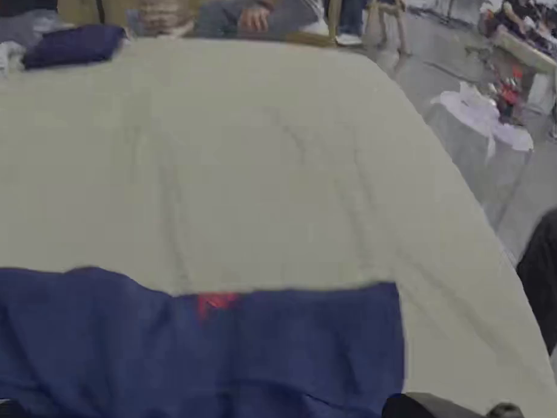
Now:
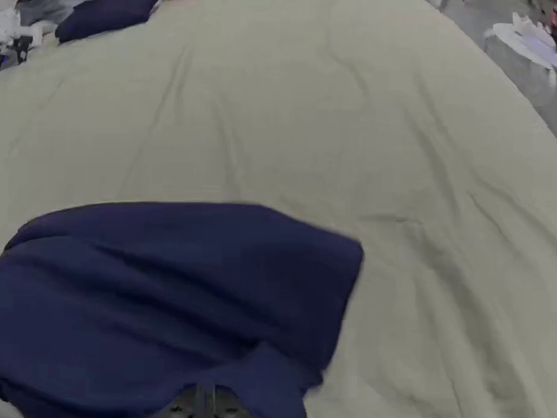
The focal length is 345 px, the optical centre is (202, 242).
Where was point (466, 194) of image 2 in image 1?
[386, 266]
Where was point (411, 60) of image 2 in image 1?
[354, 130]
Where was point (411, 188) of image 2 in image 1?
[335, 259]
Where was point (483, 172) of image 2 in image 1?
[406, 245]
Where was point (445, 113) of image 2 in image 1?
[377, 186]
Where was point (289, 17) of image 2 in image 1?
[245, 75]
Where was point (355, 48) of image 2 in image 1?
[302, 114]
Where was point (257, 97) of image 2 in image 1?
[204, 158]
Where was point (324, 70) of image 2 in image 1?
[270, 136]
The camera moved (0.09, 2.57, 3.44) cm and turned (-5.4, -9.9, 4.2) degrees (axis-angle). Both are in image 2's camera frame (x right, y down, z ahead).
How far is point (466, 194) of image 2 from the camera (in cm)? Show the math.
Same point in image 1: (386, 266)
Lens distortion: too large to triangulate
Estimated depth ≈ 28.1 cm
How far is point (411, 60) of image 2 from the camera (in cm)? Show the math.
Same point in image 1: (354, 130)
Lens distortion: too large to triangulate
Estimated depth ≈ 45.4 cm
